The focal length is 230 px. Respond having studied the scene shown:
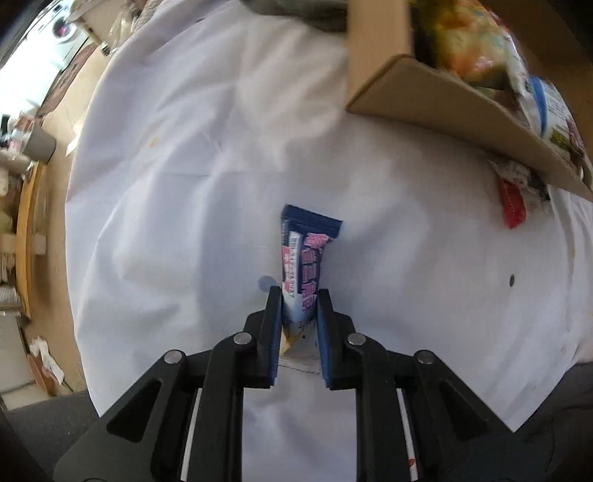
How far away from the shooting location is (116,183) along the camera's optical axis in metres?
0.135

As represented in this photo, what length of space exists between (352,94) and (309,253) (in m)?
0.092

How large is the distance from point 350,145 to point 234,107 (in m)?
0.081

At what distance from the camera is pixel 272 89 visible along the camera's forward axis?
0.132 metres

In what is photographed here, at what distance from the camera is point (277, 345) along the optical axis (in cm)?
8.1

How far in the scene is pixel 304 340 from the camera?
11.7 cm

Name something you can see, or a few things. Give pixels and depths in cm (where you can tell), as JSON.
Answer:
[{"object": "white sheet", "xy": [166, 222], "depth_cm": 11.6}, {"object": "red packet", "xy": [513, 206]}, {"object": "blue bar", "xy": [304, 267], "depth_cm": 10.3}]

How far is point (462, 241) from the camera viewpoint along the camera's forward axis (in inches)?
4.90

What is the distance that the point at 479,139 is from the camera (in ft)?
0.353

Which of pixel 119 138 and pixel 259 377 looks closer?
pixel 259 377

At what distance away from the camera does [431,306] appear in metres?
0.120

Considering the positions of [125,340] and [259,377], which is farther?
[125,340]

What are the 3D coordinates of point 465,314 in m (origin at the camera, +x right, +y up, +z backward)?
(0.116, -0.053, -0.120)

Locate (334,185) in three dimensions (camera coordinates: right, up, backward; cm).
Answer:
(2.0, 2.9, -12.5)

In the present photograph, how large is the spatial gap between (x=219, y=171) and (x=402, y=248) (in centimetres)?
11.5

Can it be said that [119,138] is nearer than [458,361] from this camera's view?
No

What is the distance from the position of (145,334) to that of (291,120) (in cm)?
16.2

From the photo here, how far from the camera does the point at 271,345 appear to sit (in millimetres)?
76
